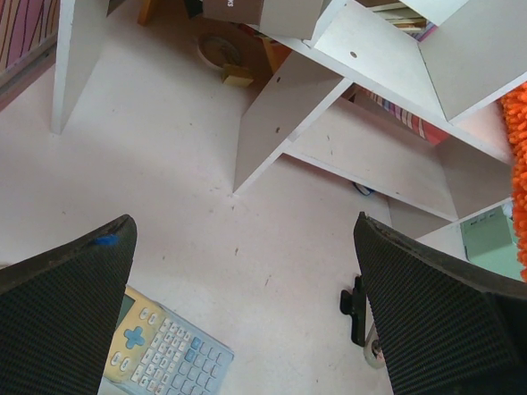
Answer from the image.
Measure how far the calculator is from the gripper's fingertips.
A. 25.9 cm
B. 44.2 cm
A. 25.9 cm
